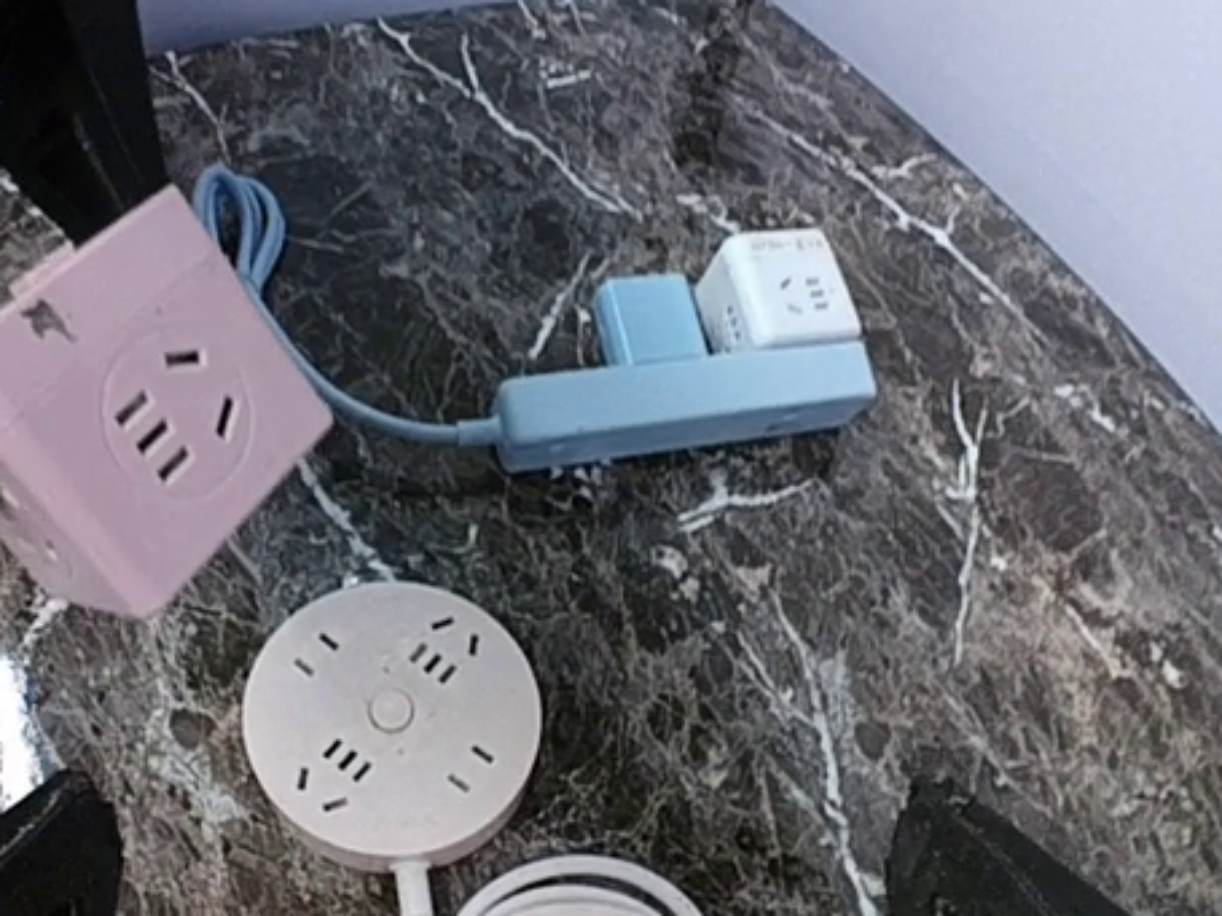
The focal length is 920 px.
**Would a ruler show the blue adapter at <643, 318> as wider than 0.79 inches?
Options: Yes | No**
Yes

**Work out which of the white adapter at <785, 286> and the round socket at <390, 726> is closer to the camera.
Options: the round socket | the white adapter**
the round socket

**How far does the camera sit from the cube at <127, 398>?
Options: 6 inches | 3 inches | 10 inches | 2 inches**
6 inches

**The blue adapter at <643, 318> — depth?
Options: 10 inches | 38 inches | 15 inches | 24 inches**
15 inches

